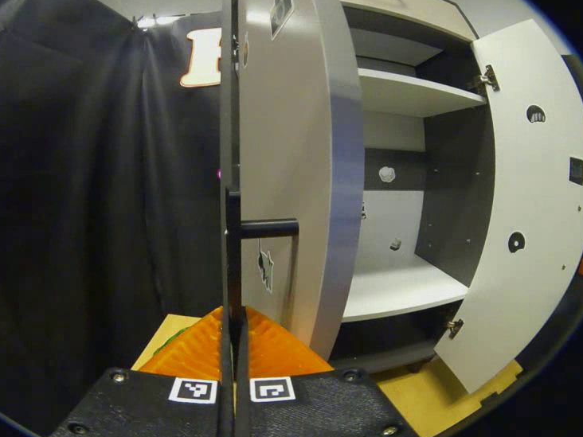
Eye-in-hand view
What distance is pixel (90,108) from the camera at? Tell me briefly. From the lens, pixel (90,108) is about 0.568 meters away.
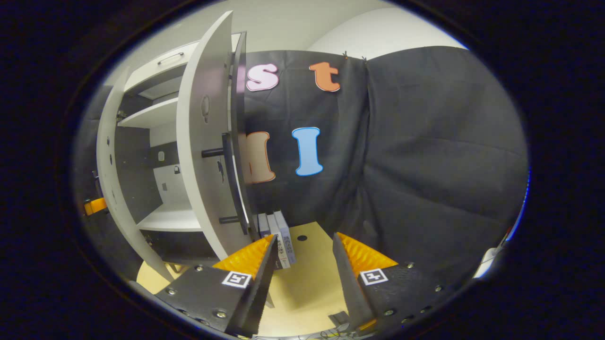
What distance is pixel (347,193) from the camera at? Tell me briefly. From the lens, pixel (347,193) is about 0.914 meters away.
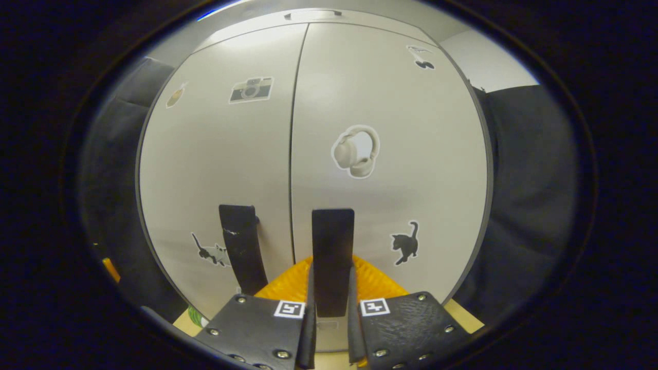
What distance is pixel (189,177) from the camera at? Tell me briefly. From the lens, pixel (189,177) is about 0.121 meters away.
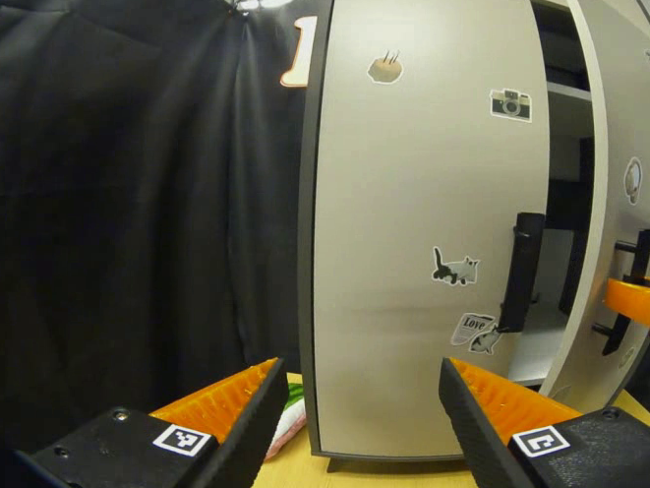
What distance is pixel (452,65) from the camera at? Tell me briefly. From the lens, pixel (452,65) is about 0.261 meters away.
